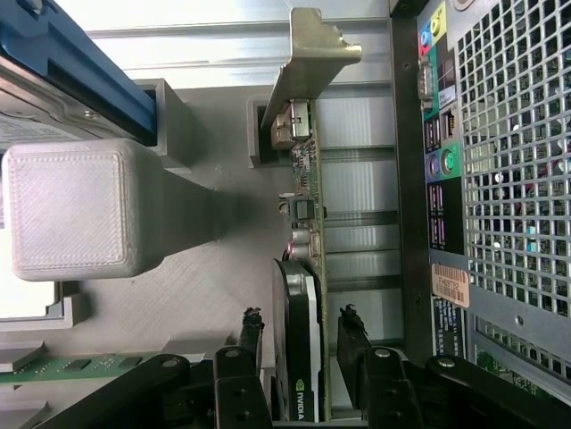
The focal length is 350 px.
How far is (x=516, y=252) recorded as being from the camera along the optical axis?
0.419 ft

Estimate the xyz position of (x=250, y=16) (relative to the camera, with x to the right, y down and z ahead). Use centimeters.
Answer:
(-2.1, -12.4, 21.5)

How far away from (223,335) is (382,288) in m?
0.10

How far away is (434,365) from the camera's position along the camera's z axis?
0.10m

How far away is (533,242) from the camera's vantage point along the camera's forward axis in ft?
0.39

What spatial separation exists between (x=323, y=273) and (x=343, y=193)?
92 mm

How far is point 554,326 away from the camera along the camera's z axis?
11.1 centimetres

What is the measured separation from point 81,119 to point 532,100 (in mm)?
159

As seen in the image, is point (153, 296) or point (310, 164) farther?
point (153, 296)

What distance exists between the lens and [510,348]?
0.15 m

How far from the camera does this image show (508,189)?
5.17 inches

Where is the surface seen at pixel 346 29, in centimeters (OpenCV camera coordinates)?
(3.8, -11.7, 21.5)

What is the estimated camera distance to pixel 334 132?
216 mm

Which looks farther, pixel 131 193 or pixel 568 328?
pixel 568 328

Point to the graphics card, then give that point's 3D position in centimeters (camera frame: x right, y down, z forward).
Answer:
[302,214], at (0.7, -0.1, 14.0)

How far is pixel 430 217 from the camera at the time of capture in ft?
0.64

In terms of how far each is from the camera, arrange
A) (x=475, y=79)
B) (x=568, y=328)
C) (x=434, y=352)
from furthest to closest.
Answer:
(x=434, y=352)
(x=475, y=79)
(x=568, y=328)

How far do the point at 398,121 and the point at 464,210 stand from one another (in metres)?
0.07
